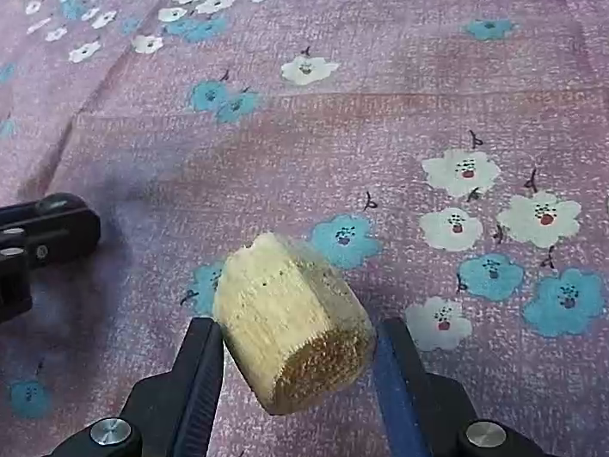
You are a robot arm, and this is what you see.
Planning a pinch grasp: is the beige cylindrical chunk narrower than the 2 cm finger gap? No.
